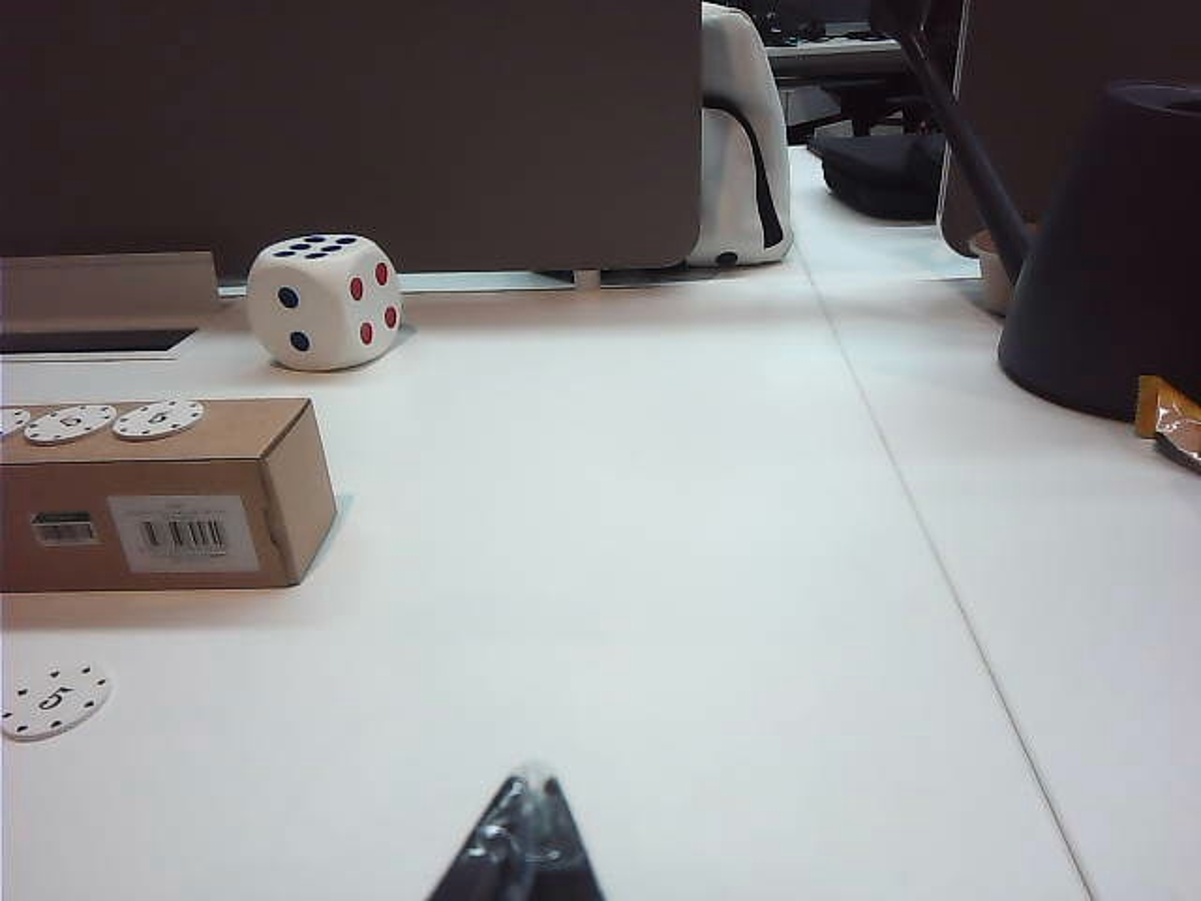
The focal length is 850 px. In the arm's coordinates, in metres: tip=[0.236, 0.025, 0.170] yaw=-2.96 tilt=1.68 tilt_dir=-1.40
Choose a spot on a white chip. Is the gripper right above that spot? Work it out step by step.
White chip: at (53, 701)
Going straight down, the gripper lands: below the image
Error right in the image ~ -0.217 m
Error up in the image ~ 0.182 m
Image right, in the arm's axes = (cos(yaw), sin(yaw)) = (cos(-2.96), sin(-2.96)) = (-0.984, -0.181)
Image up, in the arm's axes = (-sin(yaw), cos(yaw)) = (0.181, -0.984)
Move = error right * image right + error up * image up = -0.217 * (-0.984, -0.181) + 0.182 * (0.181, -0.984) = (0.246, -0.140) m
New position = tip + move = (0.236, 0.025) + (0.246, -0.140) = (0.482, -0.115) m
Length of the move = sqrt(0.246**2 + (-0.140)**2) = 0.283 m
Lined up (within 0.02 m)? 0.283 >= 0.02, so no
